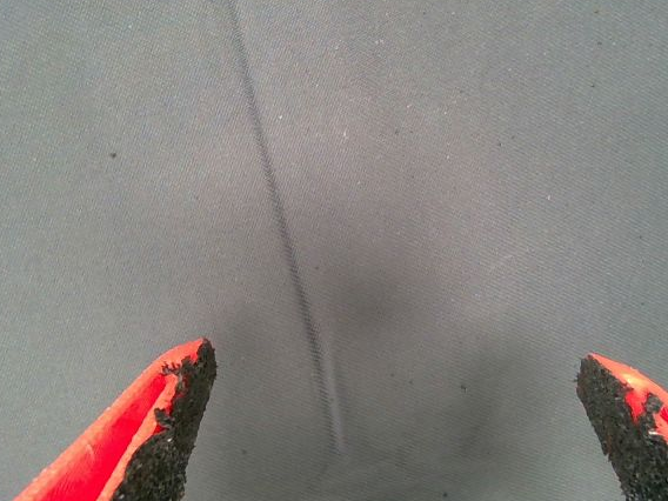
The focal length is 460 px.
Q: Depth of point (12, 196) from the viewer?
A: 13.9 cm.
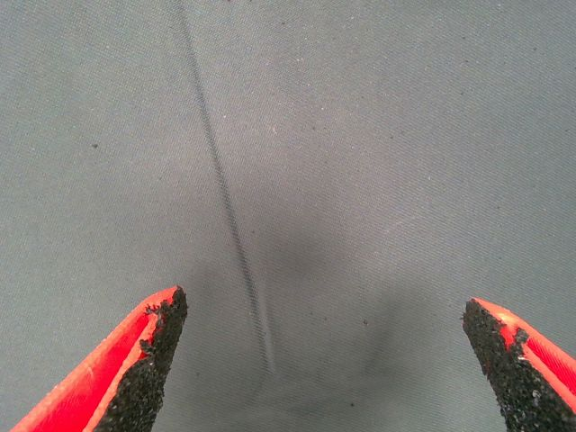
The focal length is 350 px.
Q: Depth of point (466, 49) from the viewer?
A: 15.2 cm.
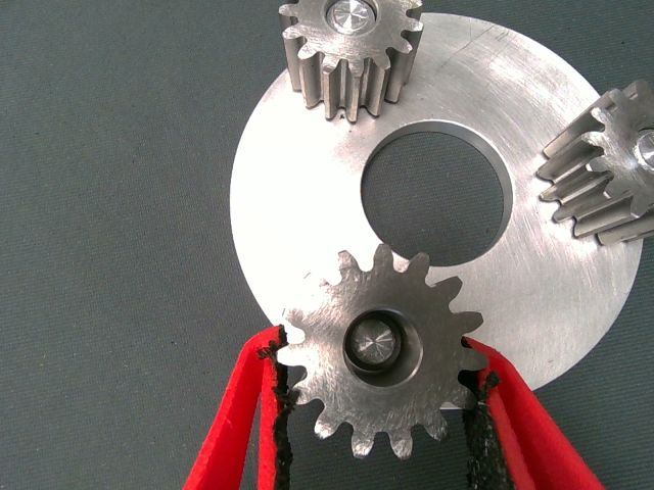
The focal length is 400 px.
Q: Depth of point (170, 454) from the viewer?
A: 11.8 cm.
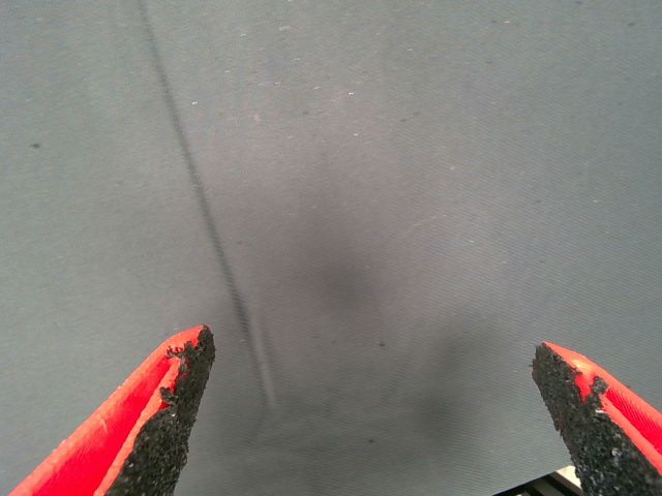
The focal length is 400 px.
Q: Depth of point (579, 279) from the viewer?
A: 16.1 cm.
